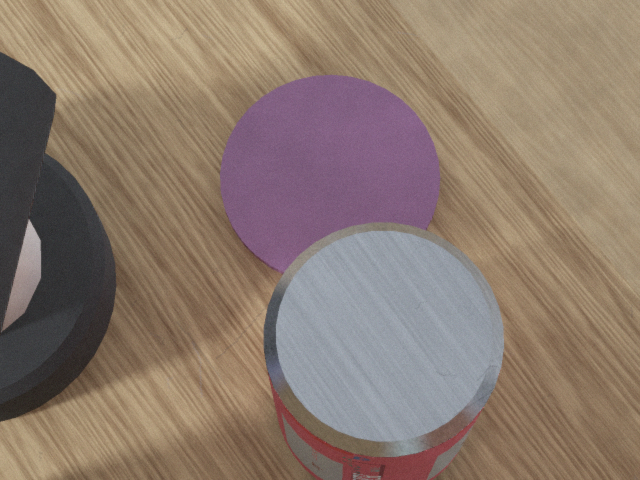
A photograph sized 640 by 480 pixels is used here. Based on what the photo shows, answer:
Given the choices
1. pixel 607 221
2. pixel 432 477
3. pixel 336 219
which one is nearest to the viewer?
pixel 432 477

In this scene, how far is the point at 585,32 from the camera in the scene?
5.032ft

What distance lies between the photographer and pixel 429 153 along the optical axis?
0.551 meters

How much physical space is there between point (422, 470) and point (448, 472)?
2.33 inches

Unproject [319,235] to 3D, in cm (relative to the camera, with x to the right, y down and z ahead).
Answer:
(0.0, -0.2, 54.1)

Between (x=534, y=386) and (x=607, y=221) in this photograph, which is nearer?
(x=534, y=386)

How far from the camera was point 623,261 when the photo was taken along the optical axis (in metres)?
1.454

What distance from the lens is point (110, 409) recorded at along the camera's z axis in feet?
1.723

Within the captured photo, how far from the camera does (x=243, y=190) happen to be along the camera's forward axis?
0.547 m

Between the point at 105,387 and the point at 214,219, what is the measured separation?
0.258 ft

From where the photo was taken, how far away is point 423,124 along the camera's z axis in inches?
21.83

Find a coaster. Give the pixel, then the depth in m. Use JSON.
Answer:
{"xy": [325, 166], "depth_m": 0.550}

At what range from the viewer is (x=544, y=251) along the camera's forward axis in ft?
1.779

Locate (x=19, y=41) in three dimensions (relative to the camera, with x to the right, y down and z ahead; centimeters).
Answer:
(-12.4, -8.2, 57.2)

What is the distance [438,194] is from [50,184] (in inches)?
5.93

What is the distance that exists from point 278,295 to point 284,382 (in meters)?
0.028

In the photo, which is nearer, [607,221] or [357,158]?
[357,158]

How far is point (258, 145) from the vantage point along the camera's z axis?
0.553 m
